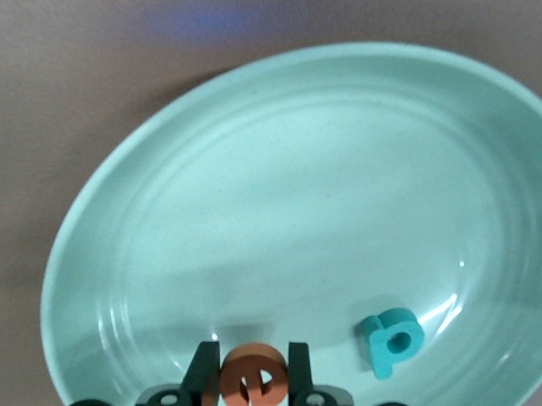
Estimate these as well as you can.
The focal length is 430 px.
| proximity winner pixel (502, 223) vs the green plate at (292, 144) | green plate at (292, 144) |
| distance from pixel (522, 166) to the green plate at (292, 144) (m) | 0.082 |
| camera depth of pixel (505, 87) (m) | 0.122 |
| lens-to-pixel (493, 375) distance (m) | 0.188 |
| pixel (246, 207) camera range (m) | 0.150 |
